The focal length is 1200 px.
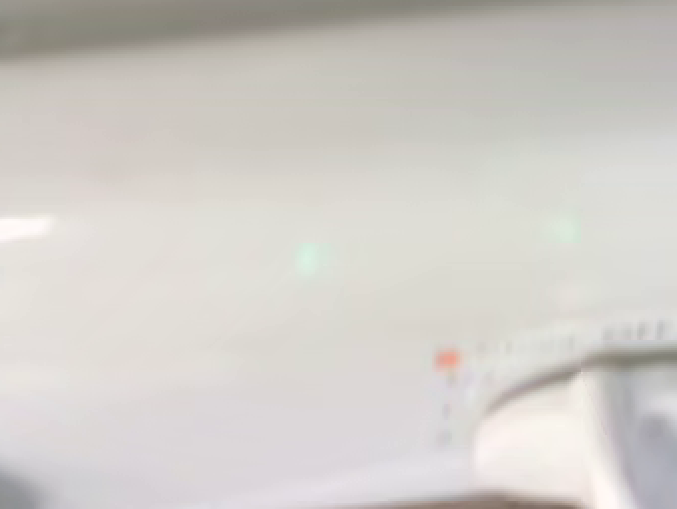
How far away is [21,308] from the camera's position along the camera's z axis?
5.82 inches

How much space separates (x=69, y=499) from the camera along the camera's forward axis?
0.212m

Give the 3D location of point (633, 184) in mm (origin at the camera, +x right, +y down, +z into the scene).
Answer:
(33, -8, 133)

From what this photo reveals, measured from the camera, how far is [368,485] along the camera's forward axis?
219mm

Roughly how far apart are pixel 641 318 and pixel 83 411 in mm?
79

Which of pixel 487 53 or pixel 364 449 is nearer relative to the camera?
pixel 487 53

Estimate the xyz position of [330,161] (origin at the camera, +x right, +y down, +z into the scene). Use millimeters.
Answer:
(-1, -10, 134)

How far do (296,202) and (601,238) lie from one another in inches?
1.41

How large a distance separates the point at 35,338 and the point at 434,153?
0.056 metres

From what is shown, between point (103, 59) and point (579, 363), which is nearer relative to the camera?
point (103, 59)

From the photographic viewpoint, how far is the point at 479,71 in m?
0.132

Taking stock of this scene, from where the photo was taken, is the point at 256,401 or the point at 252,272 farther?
the point at 256,401

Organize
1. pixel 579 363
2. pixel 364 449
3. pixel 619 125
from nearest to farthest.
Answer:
pixel 619 125 < pixel 579 363 < pixel 364 449

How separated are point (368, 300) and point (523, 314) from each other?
2.1 centimetres

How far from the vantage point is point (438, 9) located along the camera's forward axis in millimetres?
135

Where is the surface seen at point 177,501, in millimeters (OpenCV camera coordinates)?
(-28, 43, 218)

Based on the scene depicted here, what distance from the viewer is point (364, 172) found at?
134 millimetres

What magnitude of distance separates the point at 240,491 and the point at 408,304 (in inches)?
3.12

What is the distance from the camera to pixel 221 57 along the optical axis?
0.135 meters

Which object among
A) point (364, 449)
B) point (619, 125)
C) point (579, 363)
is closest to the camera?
point (619, 125)

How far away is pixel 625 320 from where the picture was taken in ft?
0.523

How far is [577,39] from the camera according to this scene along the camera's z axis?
0.130 metres
